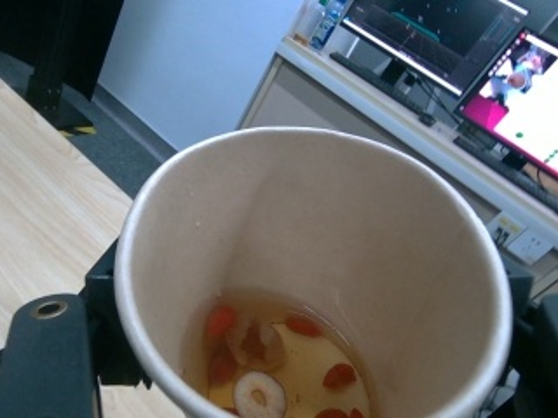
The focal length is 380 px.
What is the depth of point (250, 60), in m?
1.44
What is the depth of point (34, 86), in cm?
152.9
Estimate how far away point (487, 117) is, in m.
1.40
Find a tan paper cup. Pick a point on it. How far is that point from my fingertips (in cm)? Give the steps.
Where the fingertips would meet: pixel (287, 231), depth ~ 11.2 cm
Tan paper cup: pixel (297, 213), depth ~ 11.5 cm
Ahead = object depth - fingertip depth = 11.5 - 11.2 = 0.3 cm
Right of the fingertips ~ 0.3 cm
Down from the fingertips ~ -0.5 cm
Distance = sqrt(ahead**2 + right**2 + down**2) = sqrt(0.3**2 + 0.3**2 + (-0.5)**2) = 0.7 cm
